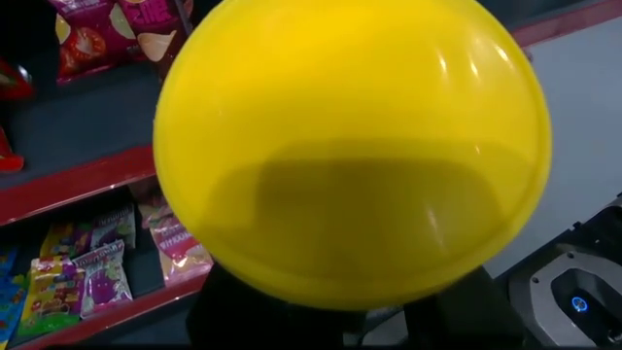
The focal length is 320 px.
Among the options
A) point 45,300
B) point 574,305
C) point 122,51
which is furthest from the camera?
point 45,300

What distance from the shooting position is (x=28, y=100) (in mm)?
455

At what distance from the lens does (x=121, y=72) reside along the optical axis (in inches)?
18.86

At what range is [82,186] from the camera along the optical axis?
0.376m

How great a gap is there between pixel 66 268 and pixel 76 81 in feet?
1.488

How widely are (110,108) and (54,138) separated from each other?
75mm

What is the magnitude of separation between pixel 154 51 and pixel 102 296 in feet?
1.821

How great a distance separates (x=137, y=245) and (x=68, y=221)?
0.205 m

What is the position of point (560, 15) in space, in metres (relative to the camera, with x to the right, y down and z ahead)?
(0.429, -0.278, 0.543)

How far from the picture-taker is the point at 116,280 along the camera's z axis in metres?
0.676

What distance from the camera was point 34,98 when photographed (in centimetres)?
45.7

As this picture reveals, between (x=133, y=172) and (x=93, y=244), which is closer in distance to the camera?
(x=133, y=172)

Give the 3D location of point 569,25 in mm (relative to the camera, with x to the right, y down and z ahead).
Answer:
(459, -269, 562)

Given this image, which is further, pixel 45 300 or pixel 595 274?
pixel 45 300

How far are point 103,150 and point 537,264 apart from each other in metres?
0.543

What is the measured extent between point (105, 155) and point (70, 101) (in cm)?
14.1

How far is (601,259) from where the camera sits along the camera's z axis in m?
0.377

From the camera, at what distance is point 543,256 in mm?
392

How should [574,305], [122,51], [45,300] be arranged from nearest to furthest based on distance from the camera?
[574,305] → [122,51] → [45,300]

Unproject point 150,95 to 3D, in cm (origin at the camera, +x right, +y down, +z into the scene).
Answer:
(-22.2, -11.3, 44.2)

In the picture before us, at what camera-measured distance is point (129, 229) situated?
0.757 meters

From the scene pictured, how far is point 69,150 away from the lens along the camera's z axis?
387 mm
